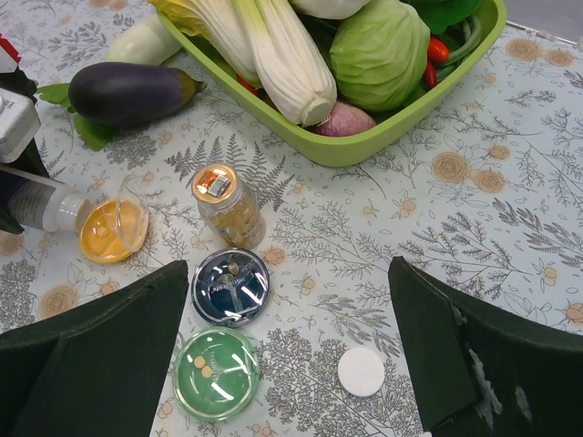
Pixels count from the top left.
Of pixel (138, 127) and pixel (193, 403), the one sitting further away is pixel (138, 127).
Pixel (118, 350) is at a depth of 0.090 m.
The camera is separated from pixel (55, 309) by 0.361 m.
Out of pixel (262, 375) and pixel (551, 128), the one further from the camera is pixel (551, 128).
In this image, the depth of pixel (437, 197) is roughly 0.367 m.
